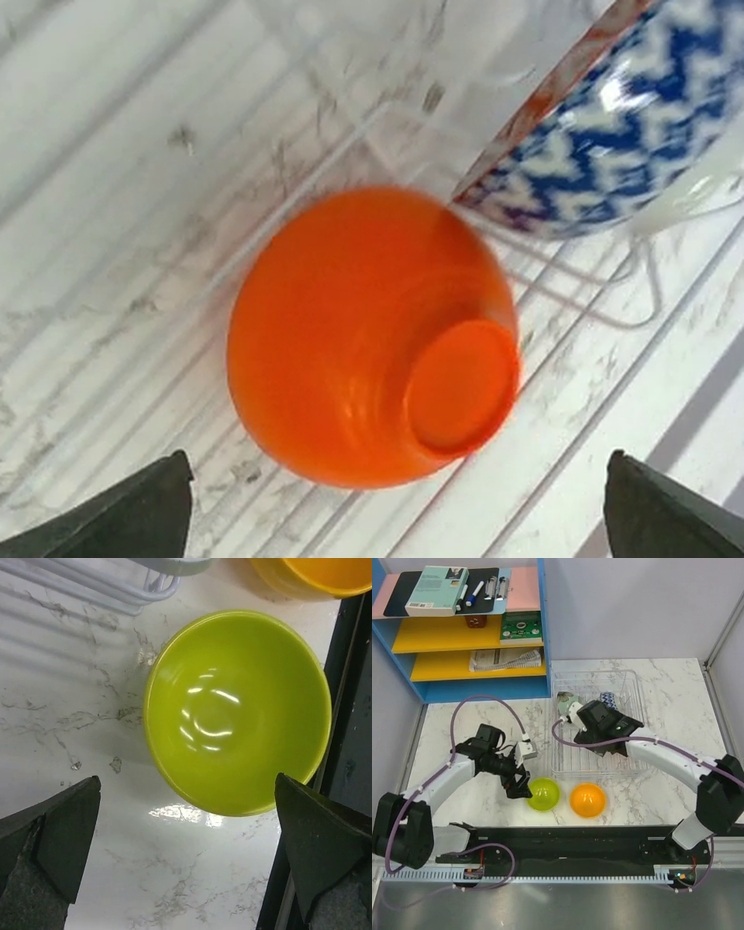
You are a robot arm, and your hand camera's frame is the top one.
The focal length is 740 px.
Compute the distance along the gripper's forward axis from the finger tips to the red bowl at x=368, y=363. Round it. 0.06 m
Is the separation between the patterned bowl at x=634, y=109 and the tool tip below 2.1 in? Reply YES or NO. NO
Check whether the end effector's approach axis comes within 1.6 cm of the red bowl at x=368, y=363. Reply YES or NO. NO
